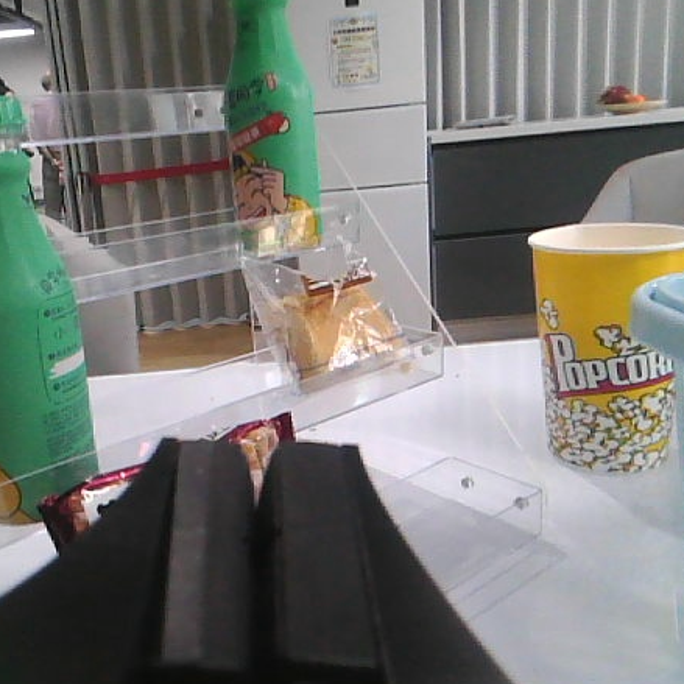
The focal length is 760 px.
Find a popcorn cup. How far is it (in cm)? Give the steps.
Position in the image: (611, 349)
Opposite edges: (616, 223), (616, 474)
Apparent size = 474 - 223 = 251 px
True size ≈ 20.3 cm
Depth = focal length × true size / apparent size = 760 × 20.3 / 251 = 61.5 cm
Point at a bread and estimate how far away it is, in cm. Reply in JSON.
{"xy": [329, 327], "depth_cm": 50.3}
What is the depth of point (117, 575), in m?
0.079
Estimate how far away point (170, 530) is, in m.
0.091
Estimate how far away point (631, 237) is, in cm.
62.0
